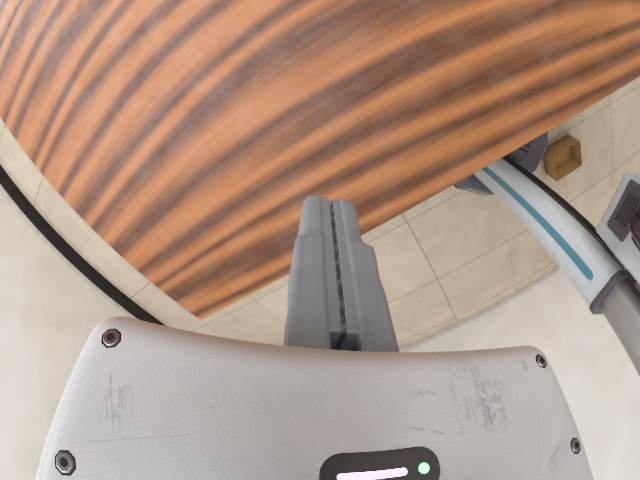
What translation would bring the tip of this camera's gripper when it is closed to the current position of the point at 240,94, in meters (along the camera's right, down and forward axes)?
(-0.101, -0.160, 0.164)

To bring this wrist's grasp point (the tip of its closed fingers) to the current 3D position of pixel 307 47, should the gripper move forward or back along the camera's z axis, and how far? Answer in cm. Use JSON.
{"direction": "forward", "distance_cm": 13.2}

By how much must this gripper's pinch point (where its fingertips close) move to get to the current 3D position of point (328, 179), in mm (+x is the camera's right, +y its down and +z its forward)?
(9, -63, 239)

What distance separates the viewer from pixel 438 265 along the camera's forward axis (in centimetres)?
152.3

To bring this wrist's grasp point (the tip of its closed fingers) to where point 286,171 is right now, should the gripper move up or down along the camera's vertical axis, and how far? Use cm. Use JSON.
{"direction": "up", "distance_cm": 7.2}

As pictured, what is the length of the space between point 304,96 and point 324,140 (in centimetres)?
6.4

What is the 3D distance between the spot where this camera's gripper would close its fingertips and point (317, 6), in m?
0.267

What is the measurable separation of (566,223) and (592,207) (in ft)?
5.016

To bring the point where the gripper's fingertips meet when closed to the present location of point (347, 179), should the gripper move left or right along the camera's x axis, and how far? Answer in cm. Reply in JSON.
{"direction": "right", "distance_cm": 3.6}

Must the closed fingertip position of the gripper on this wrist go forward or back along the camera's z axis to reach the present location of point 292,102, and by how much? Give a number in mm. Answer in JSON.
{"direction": "forward", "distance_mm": 174}

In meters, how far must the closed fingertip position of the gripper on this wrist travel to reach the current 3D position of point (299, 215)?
0.276

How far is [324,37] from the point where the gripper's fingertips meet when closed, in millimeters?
249

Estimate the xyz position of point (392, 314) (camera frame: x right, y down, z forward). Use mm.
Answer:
(480, 493, 1777)

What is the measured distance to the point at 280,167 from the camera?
0.371m

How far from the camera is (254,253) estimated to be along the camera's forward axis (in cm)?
46.1

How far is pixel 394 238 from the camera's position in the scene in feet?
4.592

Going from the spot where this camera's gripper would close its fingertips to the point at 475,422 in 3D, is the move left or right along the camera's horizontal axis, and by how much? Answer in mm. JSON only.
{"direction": "right", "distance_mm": 26}

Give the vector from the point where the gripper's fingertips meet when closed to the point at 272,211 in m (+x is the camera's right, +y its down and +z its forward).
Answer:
(-0.073, -0.021, 0.268)

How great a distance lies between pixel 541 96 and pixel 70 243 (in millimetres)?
2302

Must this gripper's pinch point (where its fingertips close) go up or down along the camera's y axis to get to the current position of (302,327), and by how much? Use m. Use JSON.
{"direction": "down", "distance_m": 0.042}
